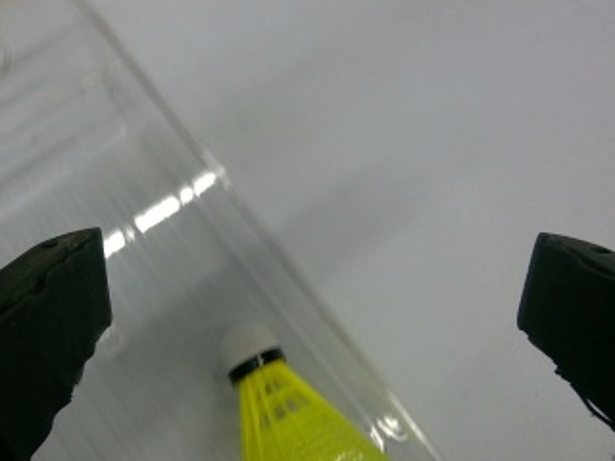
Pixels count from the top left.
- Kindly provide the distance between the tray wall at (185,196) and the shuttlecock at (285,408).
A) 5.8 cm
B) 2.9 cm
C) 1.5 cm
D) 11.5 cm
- D
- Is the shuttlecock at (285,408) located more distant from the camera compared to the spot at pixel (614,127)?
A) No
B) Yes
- A
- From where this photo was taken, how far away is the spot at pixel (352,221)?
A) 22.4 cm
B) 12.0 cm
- A
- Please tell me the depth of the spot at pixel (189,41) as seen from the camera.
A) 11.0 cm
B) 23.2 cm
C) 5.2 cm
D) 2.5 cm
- B
